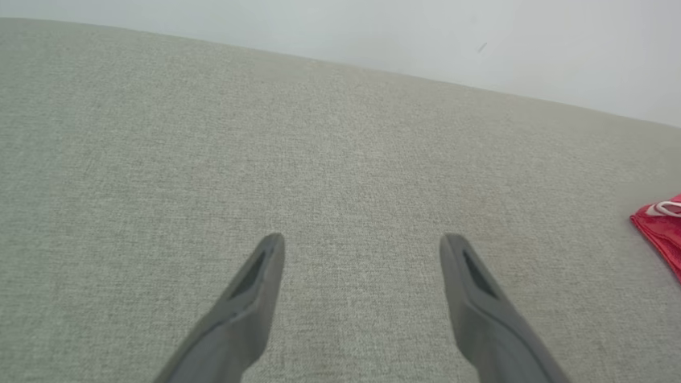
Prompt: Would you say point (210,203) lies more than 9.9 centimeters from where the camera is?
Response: Yes

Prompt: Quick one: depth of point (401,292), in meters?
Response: 0.199 meters

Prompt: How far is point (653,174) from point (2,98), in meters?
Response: 0.530 meters

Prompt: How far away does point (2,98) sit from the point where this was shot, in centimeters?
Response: 25.5 centimeters

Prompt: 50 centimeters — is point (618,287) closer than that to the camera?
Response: Yes

